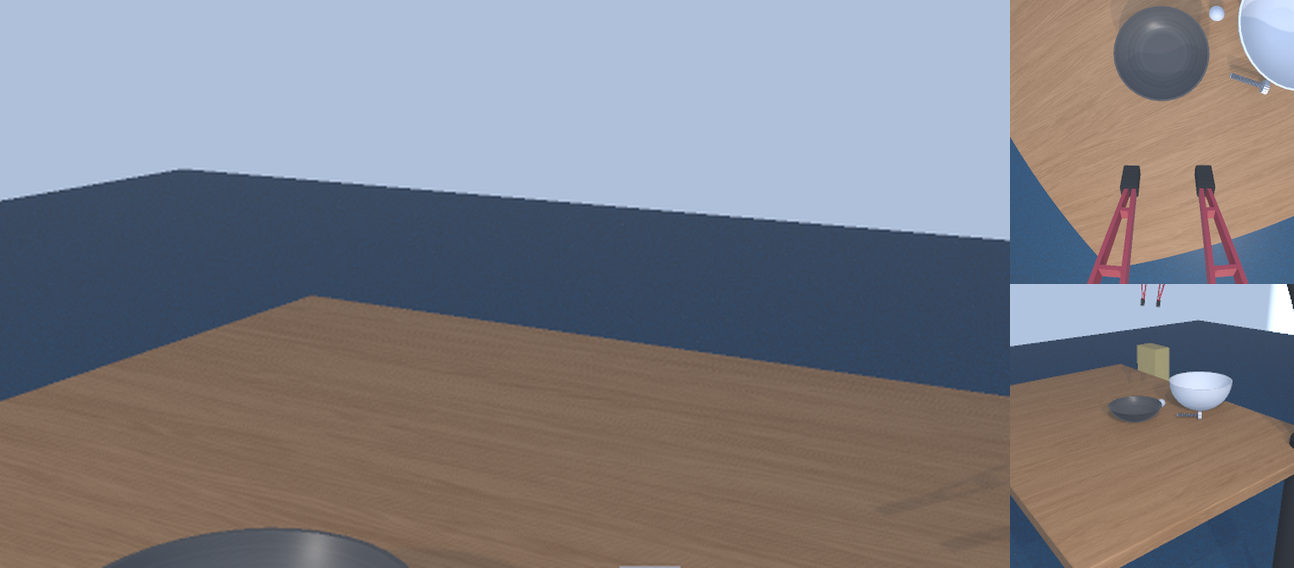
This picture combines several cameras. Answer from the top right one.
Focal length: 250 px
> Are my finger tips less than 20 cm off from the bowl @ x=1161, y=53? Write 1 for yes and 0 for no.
0
